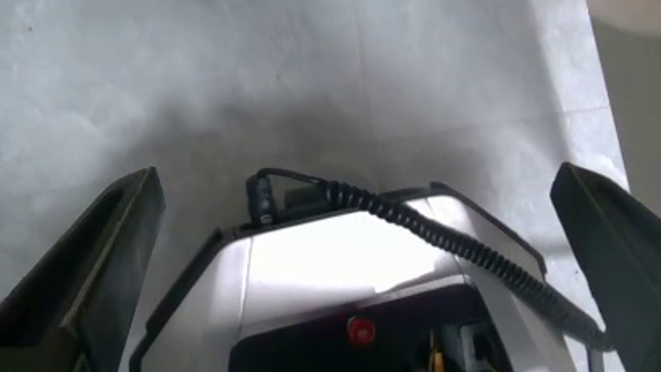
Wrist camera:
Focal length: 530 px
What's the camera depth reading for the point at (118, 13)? Around 0.659 m
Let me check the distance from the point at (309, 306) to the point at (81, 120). Around 0.385 m
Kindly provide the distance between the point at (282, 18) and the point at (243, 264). Around 0.375 m
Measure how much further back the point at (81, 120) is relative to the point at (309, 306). Around 0.149 m
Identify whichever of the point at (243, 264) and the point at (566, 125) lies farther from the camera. The point at (566, 125)
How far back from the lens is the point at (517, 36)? Around 0.807 m
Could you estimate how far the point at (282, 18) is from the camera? Around 0.715 m
